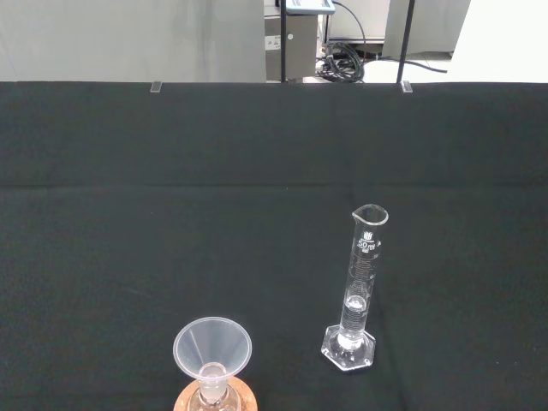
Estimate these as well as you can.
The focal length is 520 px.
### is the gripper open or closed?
the gripper isn't visible in this photo, so you can't tell.

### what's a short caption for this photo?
lab glassware on a black cloth

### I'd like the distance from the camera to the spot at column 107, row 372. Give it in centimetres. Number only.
55.4

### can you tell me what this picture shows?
a clear graduated cylinder with some liquid in it and a funnel sitting in a vessel on a cork ring, set out on a black cloth with cables and equipment behind.

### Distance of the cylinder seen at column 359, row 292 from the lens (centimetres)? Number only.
50.9

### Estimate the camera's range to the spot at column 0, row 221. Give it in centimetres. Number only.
72.4

